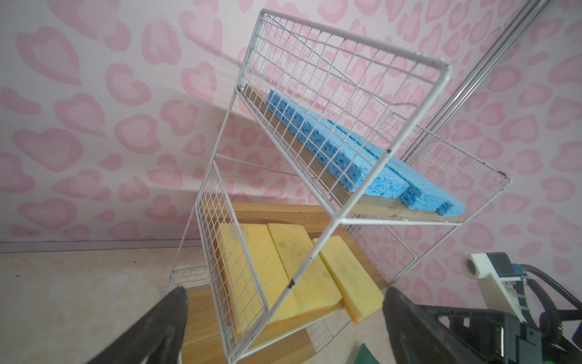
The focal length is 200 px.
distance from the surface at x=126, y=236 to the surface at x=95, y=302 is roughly 0.142 m
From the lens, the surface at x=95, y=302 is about 0.352 m away.
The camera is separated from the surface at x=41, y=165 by 0.327 m.
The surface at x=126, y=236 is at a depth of 0.466 m.
